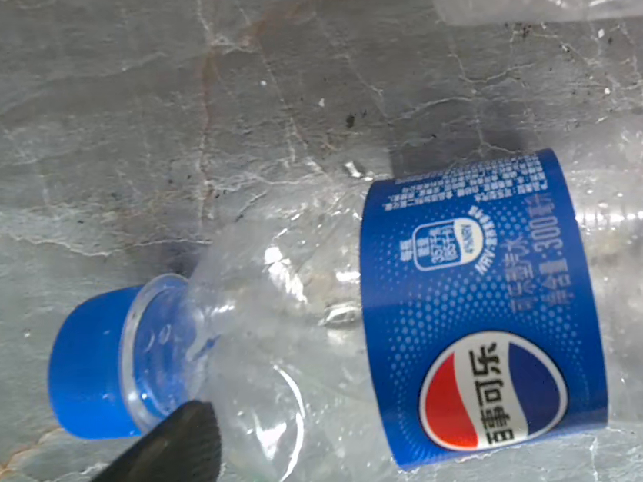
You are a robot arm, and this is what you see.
In the actual world, point (x=372, y=95) is how far from point (x=193, y=14)? Use centimeters. Answer: about 4.5 cm
Tell me the distance from the viewpoint to point (x=379, y=226). Use centimeters. Answer: about 10.2 cm
What's the depth of point (x=34, y=353) in this frame? Use centimeters. Answer: about 17.7 cm
What is the distance between point (x=34, y=353) and point (x=24, y=191), measured point to point? Use centimeters. Answer: about 4.5 cm
